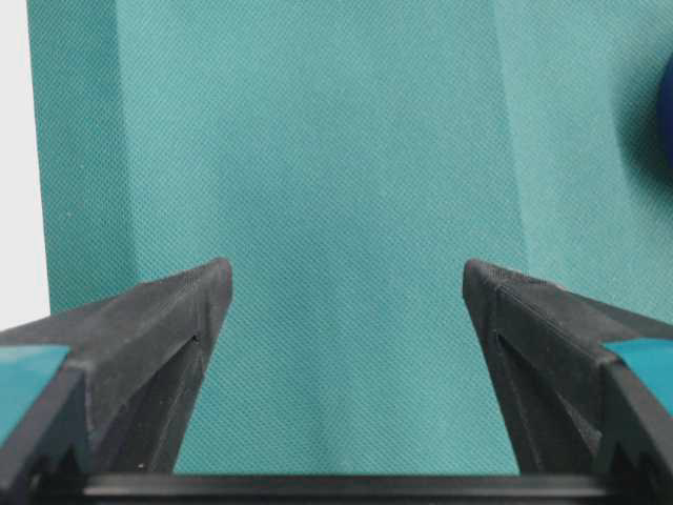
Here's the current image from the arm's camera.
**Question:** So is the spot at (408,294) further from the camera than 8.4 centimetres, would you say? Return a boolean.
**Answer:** True

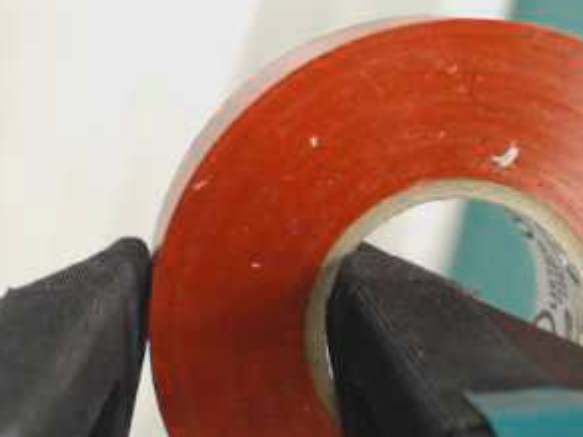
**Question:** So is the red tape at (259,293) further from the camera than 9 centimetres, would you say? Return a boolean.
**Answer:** True

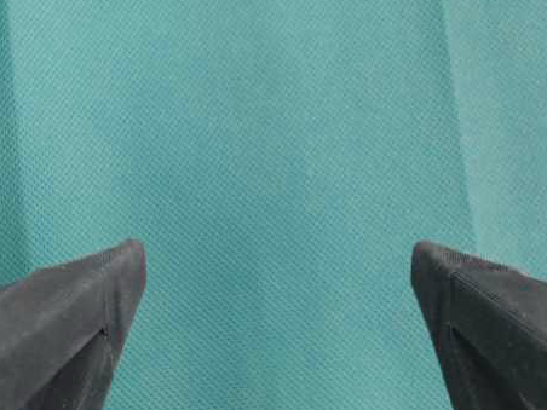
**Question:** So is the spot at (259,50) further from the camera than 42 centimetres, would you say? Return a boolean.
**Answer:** False

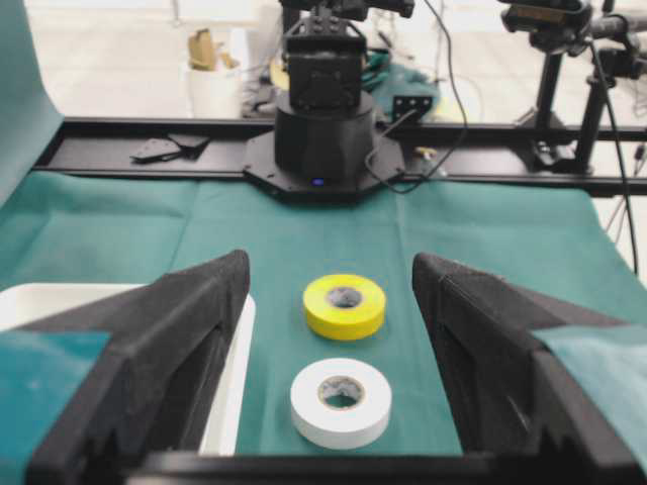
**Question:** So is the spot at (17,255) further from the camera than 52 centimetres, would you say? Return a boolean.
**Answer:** True

